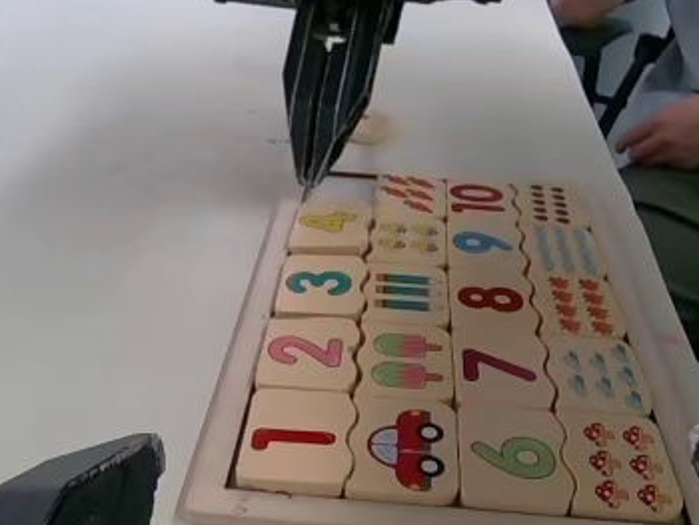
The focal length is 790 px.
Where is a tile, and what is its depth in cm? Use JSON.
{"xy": [296, 454], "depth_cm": 20.2}
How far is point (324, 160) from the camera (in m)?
0.31
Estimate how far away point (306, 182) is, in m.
0.32
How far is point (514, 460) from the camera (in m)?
0.20
